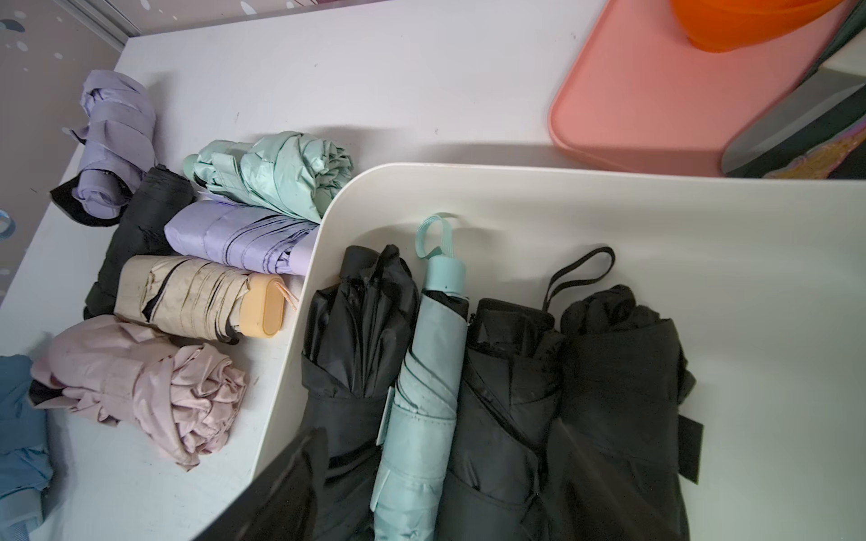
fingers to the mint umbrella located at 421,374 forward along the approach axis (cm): 7
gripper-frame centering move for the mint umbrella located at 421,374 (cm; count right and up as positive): -1, -4
